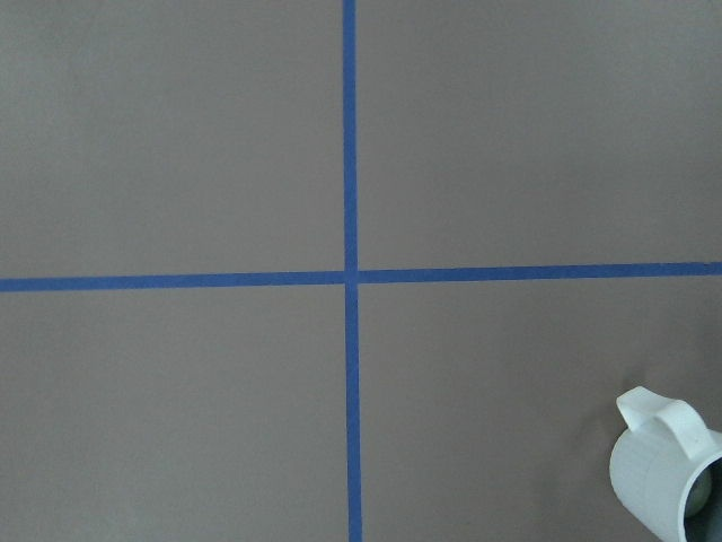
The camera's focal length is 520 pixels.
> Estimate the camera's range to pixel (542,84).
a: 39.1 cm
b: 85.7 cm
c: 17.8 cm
a
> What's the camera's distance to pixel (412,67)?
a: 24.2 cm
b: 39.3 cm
b
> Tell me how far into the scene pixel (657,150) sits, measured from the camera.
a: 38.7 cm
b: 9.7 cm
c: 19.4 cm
a
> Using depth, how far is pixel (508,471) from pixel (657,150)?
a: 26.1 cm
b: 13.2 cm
a
